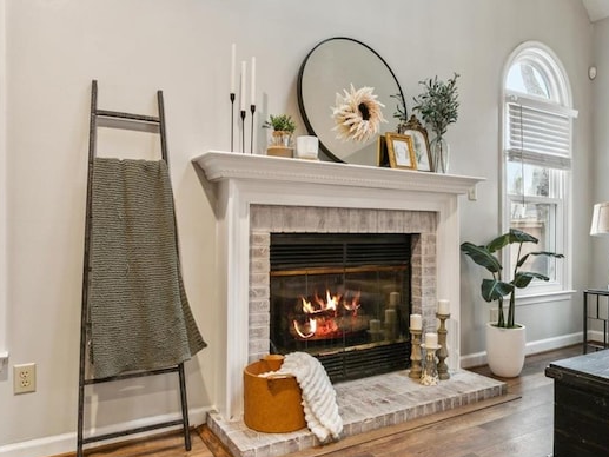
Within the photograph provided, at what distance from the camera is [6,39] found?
211 centimetres

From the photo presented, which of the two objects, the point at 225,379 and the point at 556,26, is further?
the point at 556,26

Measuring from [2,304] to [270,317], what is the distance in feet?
4.15

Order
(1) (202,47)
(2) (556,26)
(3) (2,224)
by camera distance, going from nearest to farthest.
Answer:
(3) (2,224)
(1) (202,47)
(2) (556,26)

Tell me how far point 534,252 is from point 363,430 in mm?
2142

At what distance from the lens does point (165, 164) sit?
231 centimetres

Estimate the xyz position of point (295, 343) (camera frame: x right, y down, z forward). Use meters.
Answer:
(-0.05, 0.68, 2.79)

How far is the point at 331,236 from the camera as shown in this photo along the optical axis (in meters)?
2.85

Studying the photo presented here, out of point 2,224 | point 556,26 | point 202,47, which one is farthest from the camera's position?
point 556,26

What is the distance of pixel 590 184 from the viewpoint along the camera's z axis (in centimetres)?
434

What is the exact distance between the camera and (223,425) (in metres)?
2.31

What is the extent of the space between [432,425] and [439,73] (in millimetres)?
2370

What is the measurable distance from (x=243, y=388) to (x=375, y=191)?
4.40 feet

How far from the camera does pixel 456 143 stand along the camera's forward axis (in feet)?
11.3

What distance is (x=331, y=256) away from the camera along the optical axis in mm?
2864

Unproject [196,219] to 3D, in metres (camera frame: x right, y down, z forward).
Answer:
(-0.56, -0.05, 2.49)

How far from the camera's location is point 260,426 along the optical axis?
2224 mm

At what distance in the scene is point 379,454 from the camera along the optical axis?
2142mm

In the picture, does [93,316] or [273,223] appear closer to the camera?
[93,316]

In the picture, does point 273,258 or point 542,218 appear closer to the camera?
point 273,258

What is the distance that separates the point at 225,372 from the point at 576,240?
3.47 metres

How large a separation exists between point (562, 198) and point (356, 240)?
240 centimetres

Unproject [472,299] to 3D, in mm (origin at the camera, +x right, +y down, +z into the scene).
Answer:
(1266, 535, 3493)
